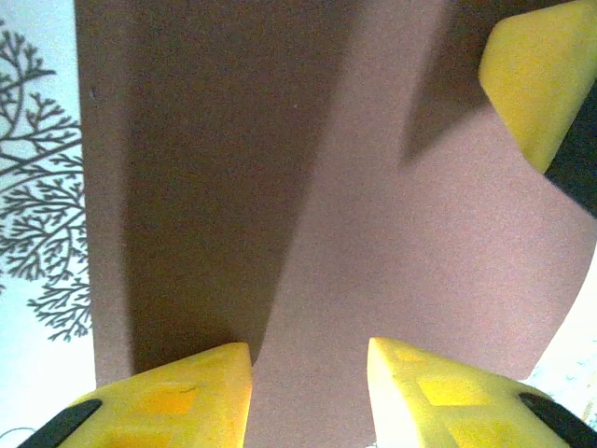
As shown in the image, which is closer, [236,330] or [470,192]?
[236,330]

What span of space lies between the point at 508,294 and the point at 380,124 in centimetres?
12.2

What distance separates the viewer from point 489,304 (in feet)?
0.541

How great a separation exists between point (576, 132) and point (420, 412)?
0.064 metres

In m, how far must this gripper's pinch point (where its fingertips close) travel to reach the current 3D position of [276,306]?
0.016

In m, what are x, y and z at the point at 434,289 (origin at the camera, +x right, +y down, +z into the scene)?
(0.050, 0.025, 0.136)

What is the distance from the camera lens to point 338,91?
9.1 cm

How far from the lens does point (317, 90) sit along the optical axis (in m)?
0.088

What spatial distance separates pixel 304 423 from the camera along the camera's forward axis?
0.394 ft

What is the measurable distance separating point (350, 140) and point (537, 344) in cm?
19.7

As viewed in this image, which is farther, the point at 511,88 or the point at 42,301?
the point at 511,88

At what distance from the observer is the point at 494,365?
19.0cm

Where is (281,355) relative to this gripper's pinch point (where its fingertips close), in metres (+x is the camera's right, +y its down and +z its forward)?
(-0.008, 0.003, 0.010)

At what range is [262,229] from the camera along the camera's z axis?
0.293ft

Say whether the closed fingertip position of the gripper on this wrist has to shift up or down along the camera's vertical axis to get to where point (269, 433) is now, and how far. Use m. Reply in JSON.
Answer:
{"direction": "down", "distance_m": 0.030}

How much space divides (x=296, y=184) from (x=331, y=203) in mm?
13

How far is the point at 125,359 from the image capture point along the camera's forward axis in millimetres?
78

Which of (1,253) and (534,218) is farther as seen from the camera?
(534,218)

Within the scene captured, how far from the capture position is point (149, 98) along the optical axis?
6.9cm

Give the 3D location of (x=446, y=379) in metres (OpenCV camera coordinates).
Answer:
(0.029, 0.031, 0.071)

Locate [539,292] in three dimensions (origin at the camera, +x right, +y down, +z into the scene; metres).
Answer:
(0.127, 0.036, 0.192)

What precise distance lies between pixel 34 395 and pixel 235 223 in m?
0.051

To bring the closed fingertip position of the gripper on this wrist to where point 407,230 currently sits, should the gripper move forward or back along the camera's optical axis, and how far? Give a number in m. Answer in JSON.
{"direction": "forward", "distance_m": 0.024}

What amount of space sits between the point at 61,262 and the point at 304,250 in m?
0.055

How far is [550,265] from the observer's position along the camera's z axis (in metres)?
0.189

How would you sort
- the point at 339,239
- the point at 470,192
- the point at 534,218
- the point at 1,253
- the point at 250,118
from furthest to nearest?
the point at 534,218, the point at 470,192, the point at 339,239, the point at 250,118, the point at 1,253

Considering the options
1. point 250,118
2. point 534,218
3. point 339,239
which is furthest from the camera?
point 534,218
